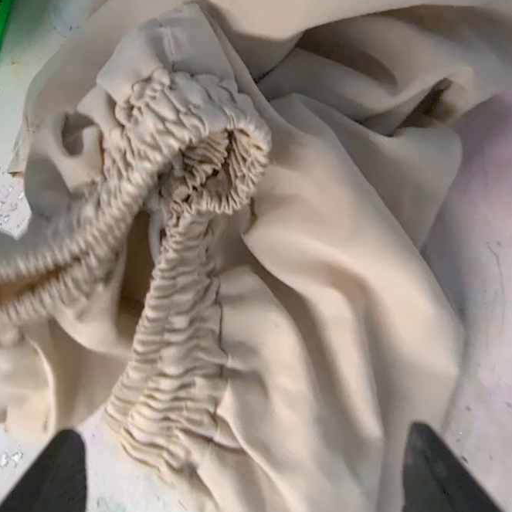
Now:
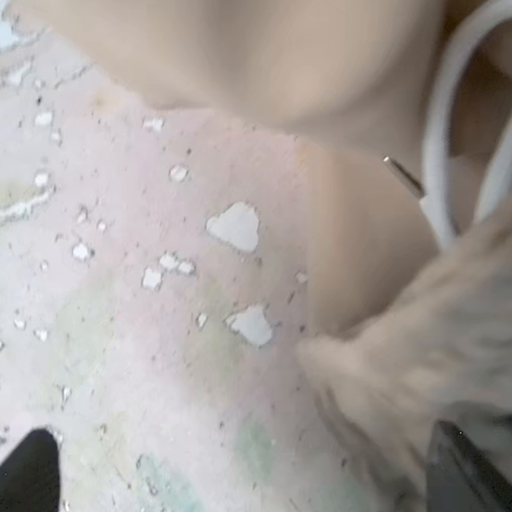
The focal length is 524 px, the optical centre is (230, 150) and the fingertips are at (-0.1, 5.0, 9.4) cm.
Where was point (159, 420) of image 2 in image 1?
[103, 473]
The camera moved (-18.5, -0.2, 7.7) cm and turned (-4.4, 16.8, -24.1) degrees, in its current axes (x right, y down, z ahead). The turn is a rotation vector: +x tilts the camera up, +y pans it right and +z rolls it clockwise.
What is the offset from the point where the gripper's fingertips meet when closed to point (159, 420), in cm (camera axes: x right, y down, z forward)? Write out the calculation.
In image 1: (103, 473)
Lens distortion: small
With the camera's turn undone = (103, 473) rotated by (4.4, -16.8, 24.1) degrees = (-199, 346)
Parallax in x = -199 - 159 = -358 px
Pixels from centre = -199 - 230 = -429 px
Depth = (focal length × move right - pixels from centre × move ahead) / parallax = (524 × (-18.5) - (-429) × 7.7) / (-358) = (-9694 - (-3303.3)) / (-358) = -6390.7 / (-358) = 17.9 cm
Right of the camera ≈ -2.5 cm
Down from the camera ≈ 8.6 cm
Offset = (right, down, depth) - fingertips = (-2.5, 8.6, 17.9) - (-0.1, 5.0, 9.4) = (-2.4, 3.6, 8.5) cm
If I closed now, would that point be between the fingertips? no
